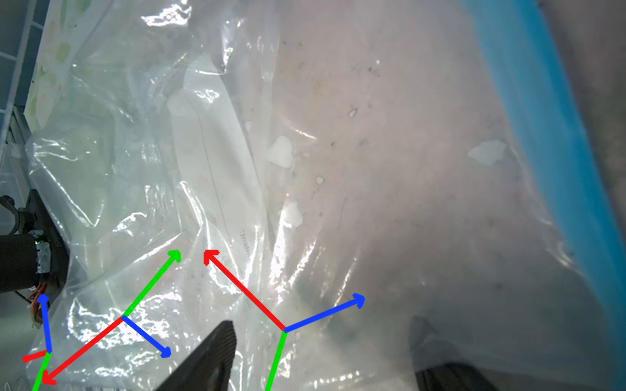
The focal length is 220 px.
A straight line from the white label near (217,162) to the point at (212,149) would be 9 mm long.
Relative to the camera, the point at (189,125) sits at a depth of 158 mm.
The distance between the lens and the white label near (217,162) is 148 mm.
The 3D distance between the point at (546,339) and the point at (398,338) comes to 51 mm.
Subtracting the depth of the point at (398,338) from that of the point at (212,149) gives 50 mm.
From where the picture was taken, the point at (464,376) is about 63 mm away.
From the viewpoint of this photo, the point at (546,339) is 77 mm away.
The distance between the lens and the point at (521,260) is 81 mm.
